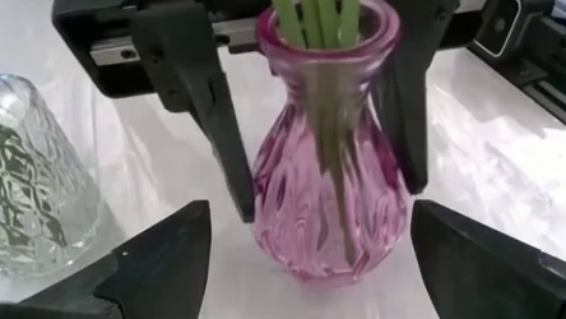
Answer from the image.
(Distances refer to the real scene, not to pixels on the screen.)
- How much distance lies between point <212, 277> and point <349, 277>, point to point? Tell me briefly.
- 8.4 cm or so.
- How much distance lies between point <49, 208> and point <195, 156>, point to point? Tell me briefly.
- 9.5 cm or so.
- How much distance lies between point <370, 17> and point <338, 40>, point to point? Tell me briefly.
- 1.6 cm or so.
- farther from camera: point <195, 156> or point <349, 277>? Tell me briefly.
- Point <195, 156> sits farther back.
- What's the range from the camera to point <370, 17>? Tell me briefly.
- Maybe 11.7 cm.
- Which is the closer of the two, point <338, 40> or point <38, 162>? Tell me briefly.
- Point <338, 40>.
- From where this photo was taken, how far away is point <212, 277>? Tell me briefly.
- Maybe 20.4 cm.
